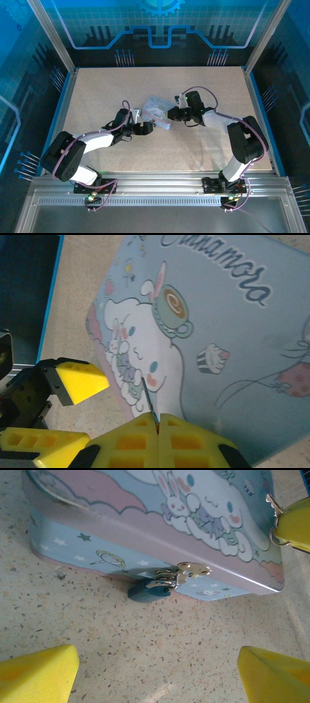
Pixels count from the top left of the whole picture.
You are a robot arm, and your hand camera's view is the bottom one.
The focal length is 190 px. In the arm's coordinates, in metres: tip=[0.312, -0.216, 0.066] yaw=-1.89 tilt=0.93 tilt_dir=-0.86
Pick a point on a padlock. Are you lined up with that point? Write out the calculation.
Padlock: at (146, 591)
Spot straight below the gripper: (114, 650)
Error right in the picture ~ 0.010 m
Error up in the picture ~ 0.040 m
Picture right, in the arm's axes = (cos(yaw), sin(yaw)) = (cos(-1.89), sin(-1.89)) = (-0.314, -0.949)
Picture up, in the arm's axes = (-sin(yaw), cos(yaw)) = (0.949, -0.314)
Move = error right * picture right + error up * picture up = 0.010 * (-0.314, -0.949) + 0.040 * (0.949, -0.314) = (0.035, -0.022) m
New position = tip + move = (0.312, -0.216) + (0.035, -0.022) = (0.347, -0.238) m
Length of the move = sqrt(0.035**2 + (-0.022)**2) = 0.041 m
Lined up (within 0.02 m)? 0.041 >= 0.02, so no
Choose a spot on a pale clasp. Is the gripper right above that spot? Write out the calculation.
Pale clasp: at (193, 570)
Spot straight below the gripper: (114, 650)
Error right in the picture ~ 0.020 m
Error up in the picture ~ 0.047 m
Picture right, in the arm's axes = (cos(yaw), sin(yaw)) = (cos(-1.89), sin(-1.89)) = (-0.314, -0.949)
Picture up, in the arm's axes = (-sin(yaw), cos(yaw)) = (0.949, -0.314)
Move = error right * picture right + error up * picture up = 0.020 * (-0.314, -0.949) + 0.047 * (0.949, -0.314) = (0.038, -0.034) m
New position = tip + move = (0.312, -0.216) + (0.038, -0.034) = (0.350, -0.250) m
Length of the move = sqrt(0.038**2 + (-0.034)**2) = 0.051 m
Lined up (within 0.02 m)? 0.051 >= 0.02, so no
